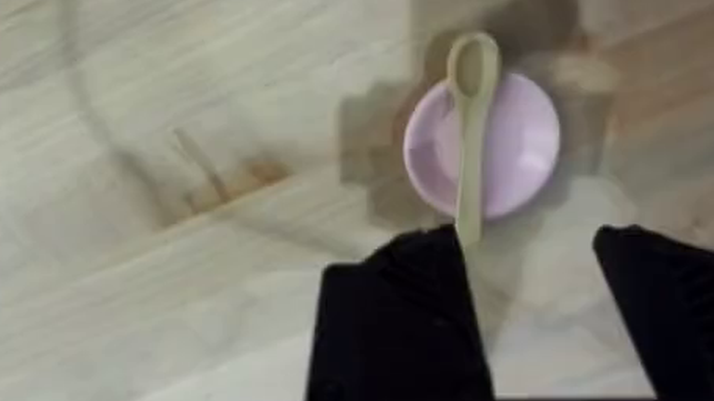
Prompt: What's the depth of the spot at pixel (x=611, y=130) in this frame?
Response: 29.3 cm.

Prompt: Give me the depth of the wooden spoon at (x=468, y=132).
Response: 27.3 cm.

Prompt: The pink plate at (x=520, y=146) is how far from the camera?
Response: 29.0 cm.

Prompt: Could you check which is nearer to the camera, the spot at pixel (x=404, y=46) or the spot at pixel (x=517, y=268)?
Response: The spot at pixel (x=404, y=46).

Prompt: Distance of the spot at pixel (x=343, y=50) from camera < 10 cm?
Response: No.

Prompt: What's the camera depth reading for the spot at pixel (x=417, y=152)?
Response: 28.4 cm.

